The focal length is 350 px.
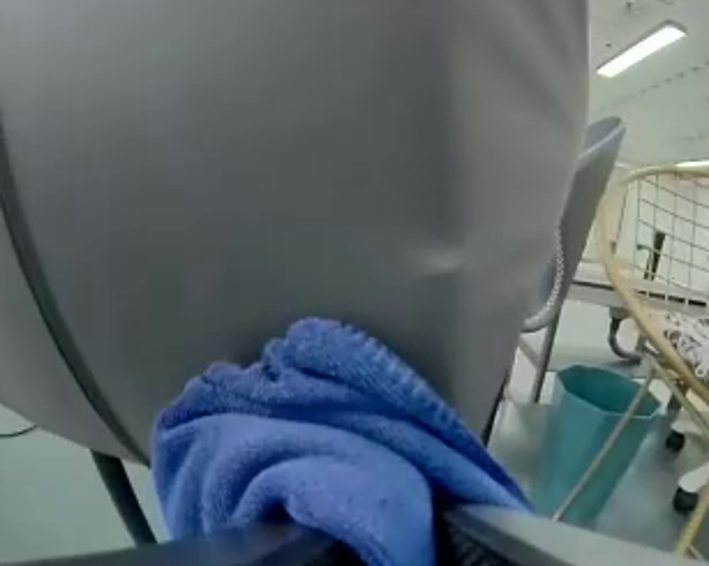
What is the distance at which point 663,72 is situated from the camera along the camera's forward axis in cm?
262.8

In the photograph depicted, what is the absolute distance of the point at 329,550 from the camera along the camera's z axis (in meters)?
0.07

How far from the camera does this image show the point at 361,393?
0.09 meters

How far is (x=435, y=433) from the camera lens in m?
0.09

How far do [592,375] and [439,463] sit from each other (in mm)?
809

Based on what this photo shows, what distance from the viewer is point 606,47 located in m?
2.66

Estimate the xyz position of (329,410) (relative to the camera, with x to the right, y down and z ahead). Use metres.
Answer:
(-0.008, 0.035, 0.094)

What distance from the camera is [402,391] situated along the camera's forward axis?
0.09 metres

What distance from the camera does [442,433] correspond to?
8.9 centimetres

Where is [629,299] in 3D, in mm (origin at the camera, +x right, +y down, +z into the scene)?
(258, 9, 271)

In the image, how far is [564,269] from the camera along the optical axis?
0.50 meters

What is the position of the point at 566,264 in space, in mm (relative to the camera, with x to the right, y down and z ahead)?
(341, -38, 505)

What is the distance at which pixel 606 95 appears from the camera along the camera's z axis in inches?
144.67
